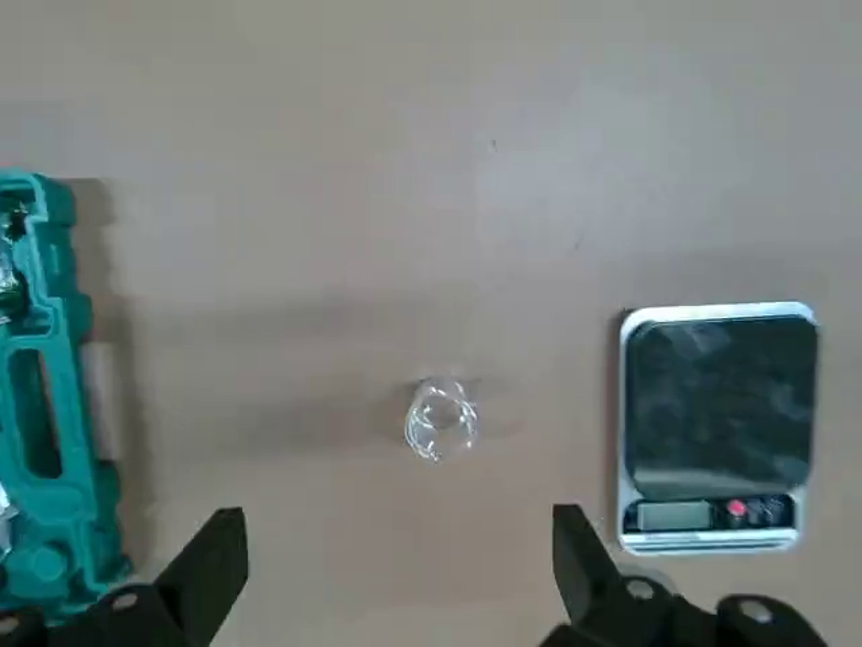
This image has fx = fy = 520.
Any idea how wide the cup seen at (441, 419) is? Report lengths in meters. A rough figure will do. 0.06 meters
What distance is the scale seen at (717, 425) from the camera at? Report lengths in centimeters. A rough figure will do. 39 centimeters
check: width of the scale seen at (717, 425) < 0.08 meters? Nope
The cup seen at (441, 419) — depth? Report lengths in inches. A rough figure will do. 17 inches
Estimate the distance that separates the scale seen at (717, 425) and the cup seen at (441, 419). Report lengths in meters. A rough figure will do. 0.21 meters
